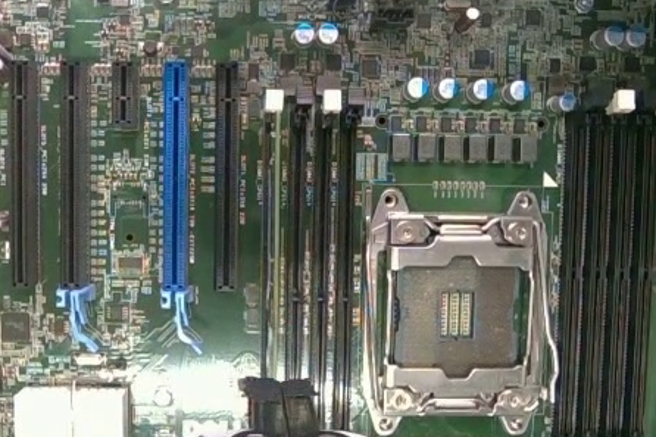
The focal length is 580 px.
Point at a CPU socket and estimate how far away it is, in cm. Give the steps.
Pixel: (458, 320)
Edges: (460, 214), (460, 414)
Apparent size = 414 - 214 = 200 px
True size ~ 8.3 cm
Distance = focal length * true size / apparent size = 580 * 8.3 / 200 = 24.1 cm
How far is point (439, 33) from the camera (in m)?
0.237
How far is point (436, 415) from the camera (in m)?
0.245
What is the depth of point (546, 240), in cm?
24.0
